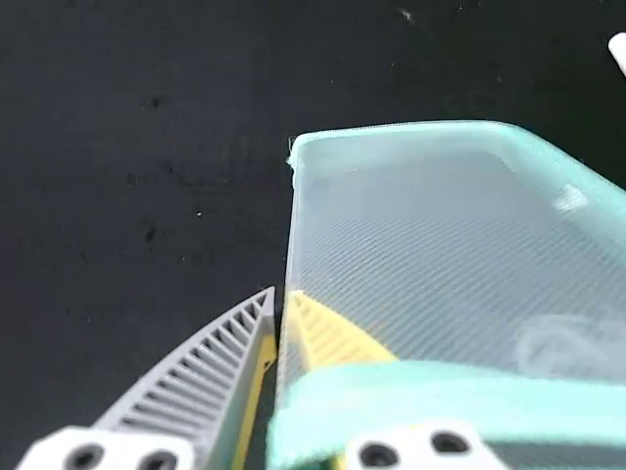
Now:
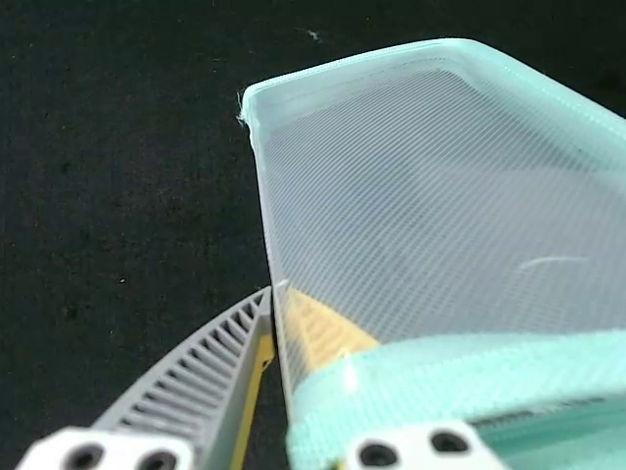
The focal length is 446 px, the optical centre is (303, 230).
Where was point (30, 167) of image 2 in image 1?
[138, 100]
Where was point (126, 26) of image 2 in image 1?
out of view
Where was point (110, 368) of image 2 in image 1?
[186, 290]
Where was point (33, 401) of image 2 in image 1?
[112, 308]
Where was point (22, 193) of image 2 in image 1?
[127, 122]
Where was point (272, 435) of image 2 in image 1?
hidden
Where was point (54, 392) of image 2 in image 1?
[132, 303]
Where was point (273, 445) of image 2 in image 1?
hidden
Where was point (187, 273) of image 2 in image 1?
[266, 220]
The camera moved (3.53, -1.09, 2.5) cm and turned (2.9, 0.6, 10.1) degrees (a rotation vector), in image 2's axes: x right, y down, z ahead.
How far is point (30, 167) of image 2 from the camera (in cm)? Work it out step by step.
Match in image 1: (138, 100)
Lens distortion: small
Without the rotation = (138, 100) rotated by (-2.9, -0.6, -10.1) degrees = (116, 154)
Parallax in x = 116 - 30 = 86 px
Pixels from centre = 116 - 303 = -187 px
Depth = (focal length · move right - pixels from centre · move ahead) / parallax = (446 · 3.53 - (-187) · 2.5) / 86 = (1574.38 - (-467.5)) / 86 = 2041.88 / 86 = 23.7 cm
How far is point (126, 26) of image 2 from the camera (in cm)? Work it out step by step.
Match in image 1: out of view, so can't triangulate
Depth by eye ≈ 24.2 cm
